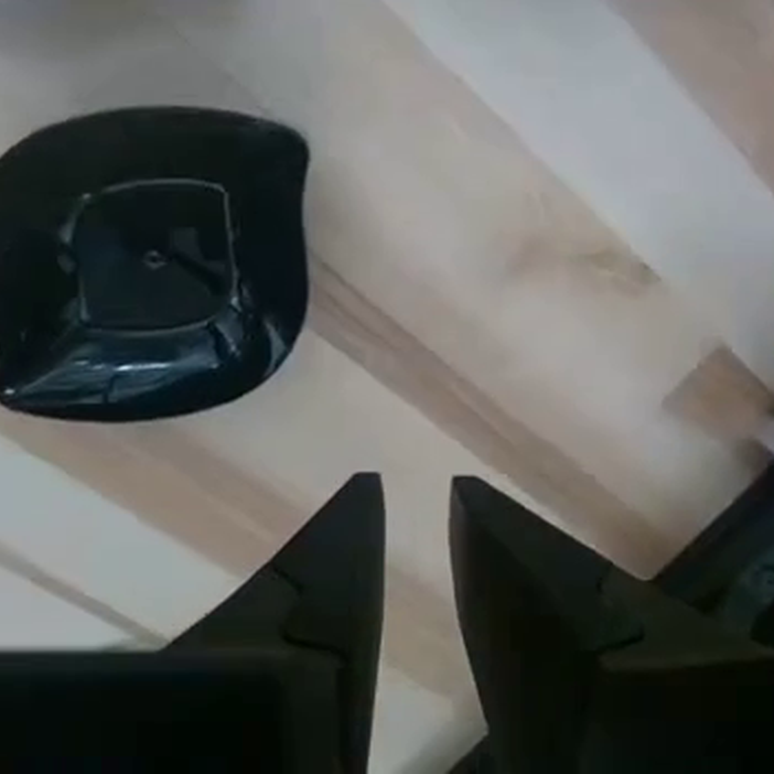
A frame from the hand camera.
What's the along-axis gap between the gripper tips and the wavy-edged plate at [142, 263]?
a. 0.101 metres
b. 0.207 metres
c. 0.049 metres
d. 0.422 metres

a

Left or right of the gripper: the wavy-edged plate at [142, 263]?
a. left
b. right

a

